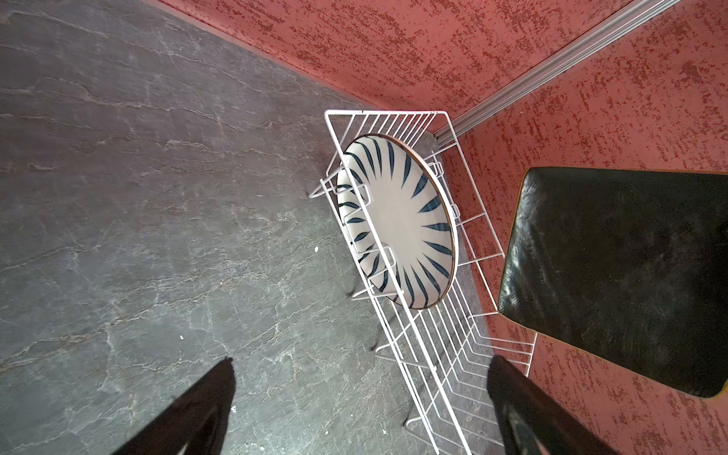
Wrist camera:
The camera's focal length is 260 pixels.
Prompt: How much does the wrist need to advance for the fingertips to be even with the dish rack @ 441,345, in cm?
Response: 26.8 cm.

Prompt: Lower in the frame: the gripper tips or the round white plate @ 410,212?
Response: The gripper tips.

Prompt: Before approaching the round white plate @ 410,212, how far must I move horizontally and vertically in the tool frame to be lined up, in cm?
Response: Right: 5.7 cm, down: 2.5 cm.

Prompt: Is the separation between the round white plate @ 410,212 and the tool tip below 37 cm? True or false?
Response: True.

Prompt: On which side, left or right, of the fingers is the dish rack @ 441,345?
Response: Right.

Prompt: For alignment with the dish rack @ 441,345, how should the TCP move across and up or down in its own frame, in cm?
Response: Right: 15.2 cm, down: 30.9 cm.

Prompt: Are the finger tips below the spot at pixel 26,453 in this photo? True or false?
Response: False.

